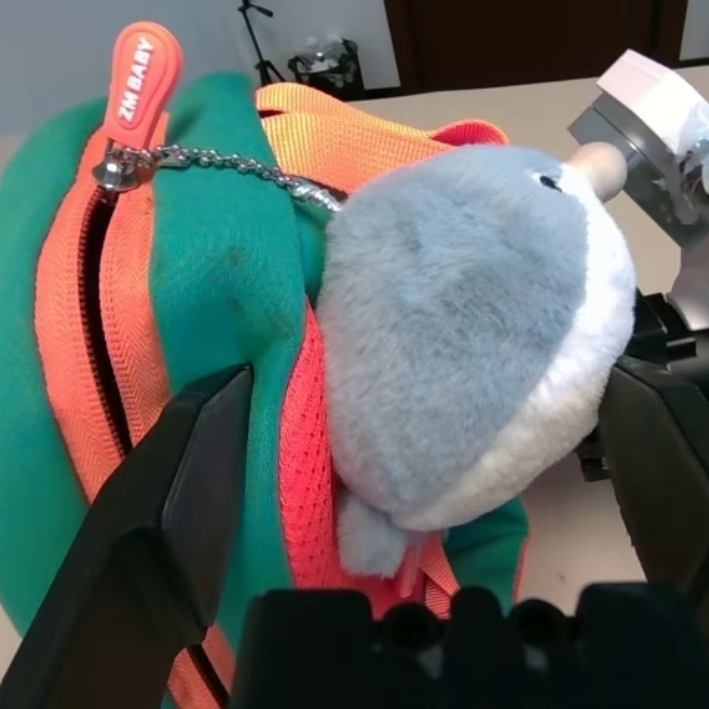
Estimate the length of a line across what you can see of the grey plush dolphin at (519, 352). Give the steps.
Physical span ~ 6.0 cm
Endpoints: (326, 369), (626, 343)
Apparent span = sqrt((626 - 326)**2 + (369 - 343)**2) = 301 px
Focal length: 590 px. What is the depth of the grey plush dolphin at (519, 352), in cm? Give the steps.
Depth = focal length * physical span / apparent span = 590 * 6.0 / 301 = 11.8 cm
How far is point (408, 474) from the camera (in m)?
0.118
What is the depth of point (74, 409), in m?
0.112
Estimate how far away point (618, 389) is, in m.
0.111
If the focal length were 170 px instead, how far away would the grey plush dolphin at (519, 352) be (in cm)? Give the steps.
Depth = focal length * physical span / apparent span = 170 * 6.0 / 301 = 3.4 cm
